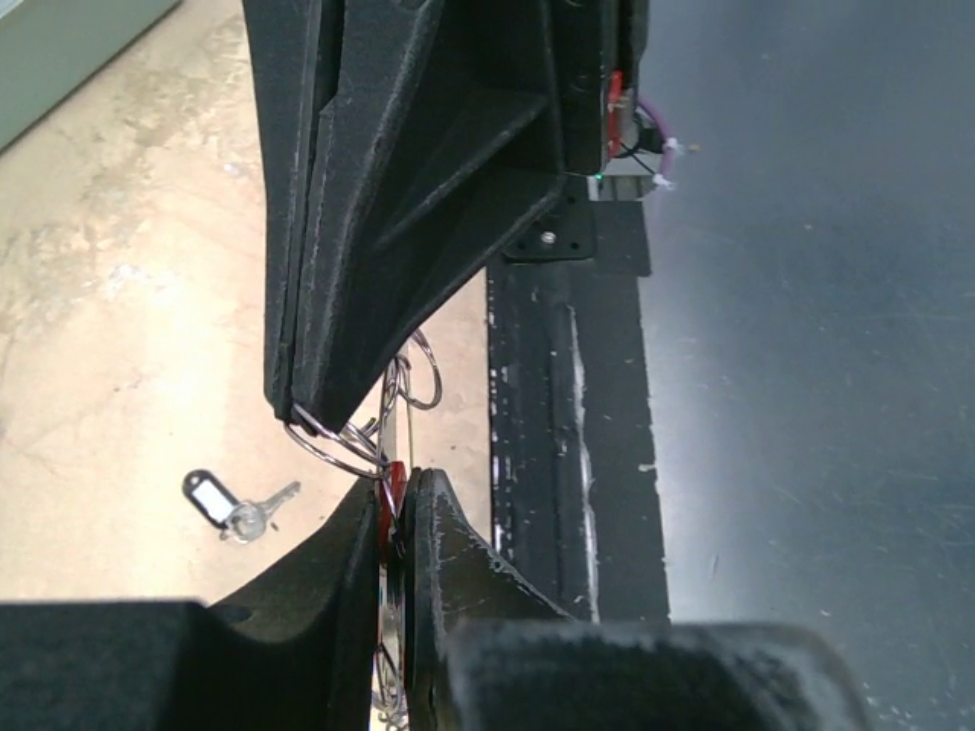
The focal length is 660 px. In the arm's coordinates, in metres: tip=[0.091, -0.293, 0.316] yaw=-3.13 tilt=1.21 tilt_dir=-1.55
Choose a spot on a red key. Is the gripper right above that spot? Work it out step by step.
Red key: pixel (395, 488)
Spot straight below the gripper: (440, 571)
Gap right in the picture: about -0.001 m
Gap up in the picture: about -0.004 m
Picture right, in the arm's axes = (cos(yaw), sin(yaw)) = (cos(-3.13), sin(-3.13)) = (-1.000, -0.012)
Picture up, in the arm's axes = (-sin(yaw), cos(yaw)) = (0.012, -1.000)
Move = gap right * picture right + gap up * picture up = -0.001 * (-1.000, -0.012) + (-0.004) * (0.012, -1.000) = (0.001, 0.004) m
Target = tip + move = (0.091, -0.293) + (0.001, 0.004) = (0.092, -0.289) m
Length of the move = sqrt(0.001^2 + 0.004^2) = 0.004 m
Lined up (within 0.02 m)? 0.004 < 0.02, so yes
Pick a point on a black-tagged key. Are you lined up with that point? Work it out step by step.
Black-tagged key: pixel (220, 500)
Spot straight below the gripper: (440, 571)
Gap right in the picture: about -0.149 m
Gap up in the picture: about 0.047 m
Picture right, in the arm's axes = (cos(yaw), sin(yaw)) = (cos(-3.13), sin(-3.13)) = (-1.000, -0.012)
Picture up, in the arm's axes = (-sin(yaw), cos(yaw)) = (0.012, -1.000)
Move = gap right * picture right + gap up * picture up = -0.149 * (-1.000, -0.012) + 0.047 * (0.012, -1.000) = (0.150, -0.045) m
Target = tip + move = (0.091, -0.293) + (0.150, -0.045) = (0.241, -0.338) m
Length of the move = sqrt(0.150^2 + (-0.045)^2) = 0.157 m
Lined up (within 0.02 m)? 0.157 >= 0.02, so no
